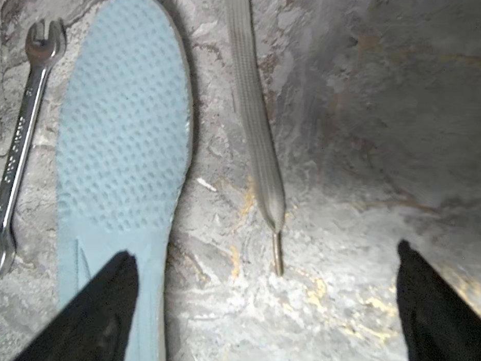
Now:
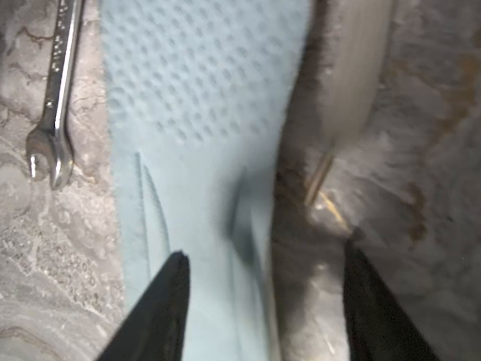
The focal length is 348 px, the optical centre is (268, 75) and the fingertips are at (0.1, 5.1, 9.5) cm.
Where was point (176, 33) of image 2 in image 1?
[110, 158]
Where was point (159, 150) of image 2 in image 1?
[93, 237]
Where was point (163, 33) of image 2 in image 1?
[102, 157]
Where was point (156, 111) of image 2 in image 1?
[92, 210]
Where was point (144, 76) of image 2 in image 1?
[86, 185]
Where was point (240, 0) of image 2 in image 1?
[151, 144]
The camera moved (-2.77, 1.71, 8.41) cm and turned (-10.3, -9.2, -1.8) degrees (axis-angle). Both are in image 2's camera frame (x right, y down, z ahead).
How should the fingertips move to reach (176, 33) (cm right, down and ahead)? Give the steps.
Match in image 1: (110, 158)
Lens distortion: small, but non-square pixels can throw off triangulation
Estimated depth ~ 11.2 cm
Right of the camera ~ -3.0 cm
Down from the camera ~ -1.2 cm
From the fingertips = (right, down, depth) - fingertips = (-3.0, -1.2, 11.2) - (0.1, 5.1, 9.5) = (-3.1, -6.3, 1.7) cm
If I closed now, would that point be between the fingertips? no
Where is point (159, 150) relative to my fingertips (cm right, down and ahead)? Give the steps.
Match in image 1: (93, 237)
Lens distortion: small
Corrected for the turn = (93, 237) rotated by (10.3, 9.2, 1.8) degrees = (163, 155)
Disparity in y = 155 - 150 = 5 px, too small to triangulate
Estimated depth ~ 12.3 cm
Right of the camera ~ -3.9 cm
Down from the camera ~ 2.5 cm
From the fingertips = (right, down, depth) - fingertips = (-3.9, 2.5, 12.3) - (0.1, 5.1, 9.5) = (-4.0, -2.6, 2.8) cm
If I closed now, would that point be between the fingertips? no
